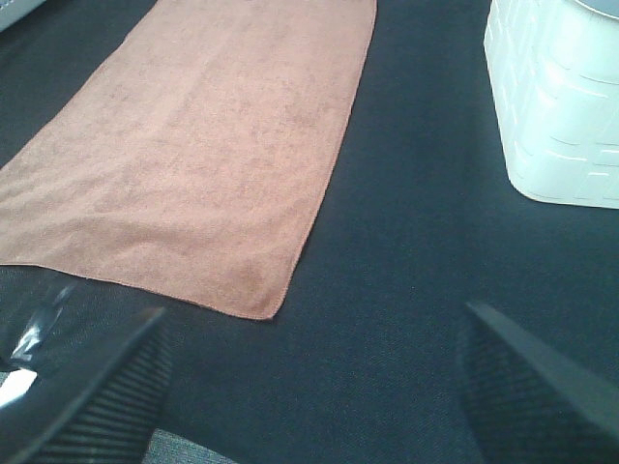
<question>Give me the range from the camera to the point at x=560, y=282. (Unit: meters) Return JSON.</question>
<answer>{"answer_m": 0.40}</answer>
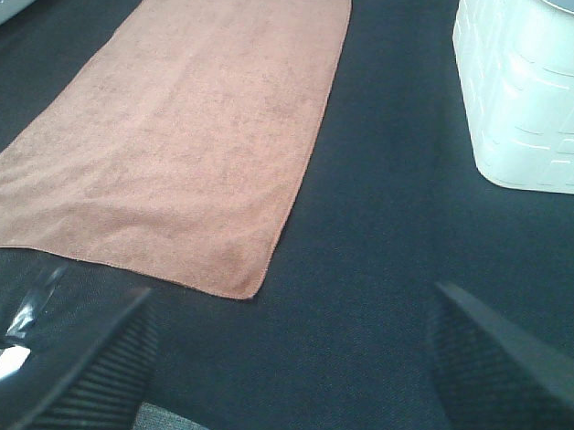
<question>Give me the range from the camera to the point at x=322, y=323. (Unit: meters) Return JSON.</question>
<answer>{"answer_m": 0.38}</answer>
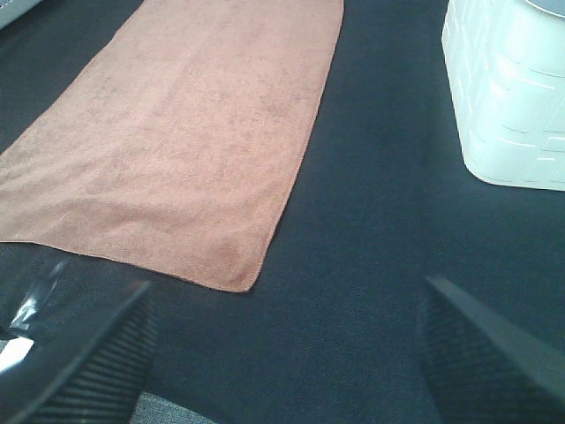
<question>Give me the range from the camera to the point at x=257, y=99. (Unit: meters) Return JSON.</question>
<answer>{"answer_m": 0.56}</answer>
